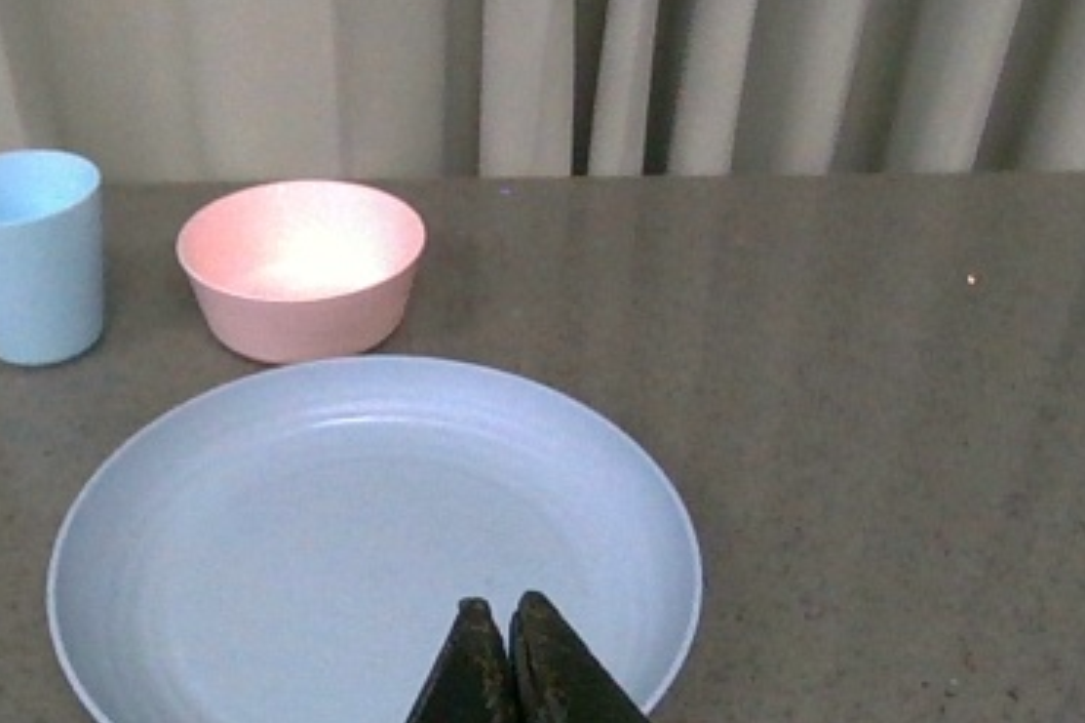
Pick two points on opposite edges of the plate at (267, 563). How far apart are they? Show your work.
Real size ≈ 22.0 cm
Edges: (74, 689), (653, 461)
Size in pixels = sqrt((653 - 74)^2 + (689 - 461)^2) = 622 px
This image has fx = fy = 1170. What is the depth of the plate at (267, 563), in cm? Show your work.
Depth = focal length * real size / size in pixels = 1170 * 22.0 / 622 = 41.4 cm
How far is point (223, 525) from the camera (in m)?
0.442
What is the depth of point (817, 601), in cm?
42.0
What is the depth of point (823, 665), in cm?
39.5
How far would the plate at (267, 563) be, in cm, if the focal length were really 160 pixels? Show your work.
Depth = focal length * real size / size in pixels = 160 * 22.0 / 622 = 5.7 cm
